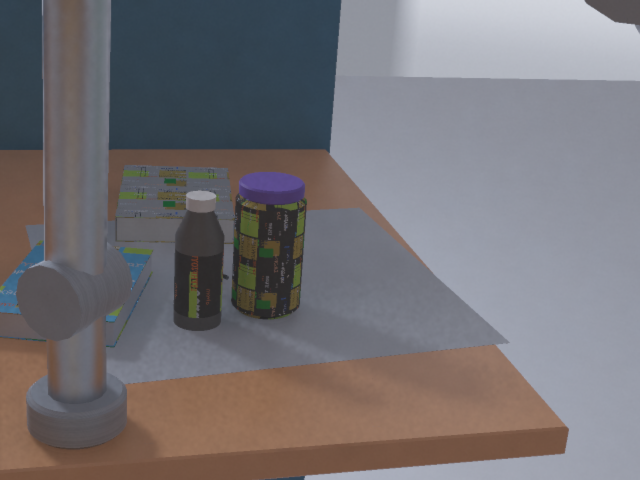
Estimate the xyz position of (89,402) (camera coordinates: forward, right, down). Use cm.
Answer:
(84.9, -19.1, 13.5)

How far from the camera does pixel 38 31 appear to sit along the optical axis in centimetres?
156.3

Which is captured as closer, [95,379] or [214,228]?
[95,379]

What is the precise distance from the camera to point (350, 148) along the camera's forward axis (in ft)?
14.708

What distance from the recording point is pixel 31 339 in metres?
1.018

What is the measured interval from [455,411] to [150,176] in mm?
647

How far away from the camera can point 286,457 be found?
0.871 metres

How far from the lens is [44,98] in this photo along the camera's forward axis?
2.504 feet

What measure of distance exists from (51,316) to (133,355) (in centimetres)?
20.6

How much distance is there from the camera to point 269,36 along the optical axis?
1653 mm

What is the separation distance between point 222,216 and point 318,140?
48.2 cm

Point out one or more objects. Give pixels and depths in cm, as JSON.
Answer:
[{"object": "book", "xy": [164, 201], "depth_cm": 133.2}]

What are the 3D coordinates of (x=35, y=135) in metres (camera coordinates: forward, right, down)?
(1.620, -0.450, -0.165)

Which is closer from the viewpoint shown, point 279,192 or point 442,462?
point 442,462

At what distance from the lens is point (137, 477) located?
2.764ft

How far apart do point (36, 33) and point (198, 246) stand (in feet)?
2.287

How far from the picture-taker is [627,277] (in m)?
3.298
